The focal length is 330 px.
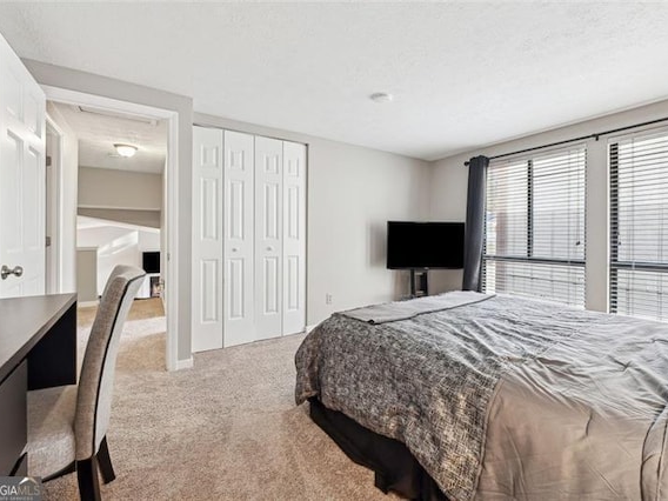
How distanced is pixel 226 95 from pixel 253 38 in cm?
95

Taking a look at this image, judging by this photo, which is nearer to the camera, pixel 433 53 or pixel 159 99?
pixel 433 53

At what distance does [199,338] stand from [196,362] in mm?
322

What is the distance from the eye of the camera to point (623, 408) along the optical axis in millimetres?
995

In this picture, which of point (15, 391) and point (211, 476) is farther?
point (211, 476)

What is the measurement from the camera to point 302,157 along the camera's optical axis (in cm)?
393

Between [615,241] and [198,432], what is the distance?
3801 mm

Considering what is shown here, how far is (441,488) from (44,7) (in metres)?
2.99

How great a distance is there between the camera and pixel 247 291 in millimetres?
3615

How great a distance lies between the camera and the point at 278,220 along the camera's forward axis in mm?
3777

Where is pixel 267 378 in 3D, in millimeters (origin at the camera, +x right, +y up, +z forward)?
(-540, -1047, 2748)

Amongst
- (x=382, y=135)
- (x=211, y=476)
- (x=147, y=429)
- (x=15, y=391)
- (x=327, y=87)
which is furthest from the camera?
(x=382, y=135)

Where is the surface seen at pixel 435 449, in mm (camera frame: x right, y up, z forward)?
(398, -776, 1282)

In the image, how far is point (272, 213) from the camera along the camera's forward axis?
374 cm

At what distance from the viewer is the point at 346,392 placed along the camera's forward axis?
1780 millimetres

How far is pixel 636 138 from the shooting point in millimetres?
2889

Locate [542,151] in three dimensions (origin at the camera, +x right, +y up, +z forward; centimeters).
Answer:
(230, 109, 358)

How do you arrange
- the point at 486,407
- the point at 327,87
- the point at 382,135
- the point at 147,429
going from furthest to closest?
1. the point at 382,135
2. the point at 327,87
3. the point at 147,429
4. the point at 486,407

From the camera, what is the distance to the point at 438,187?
4.88 meters

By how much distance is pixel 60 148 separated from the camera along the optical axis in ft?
11.3

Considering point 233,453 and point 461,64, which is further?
point 461,64

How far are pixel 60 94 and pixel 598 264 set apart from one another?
4.73m

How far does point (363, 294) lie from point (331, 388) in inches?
103
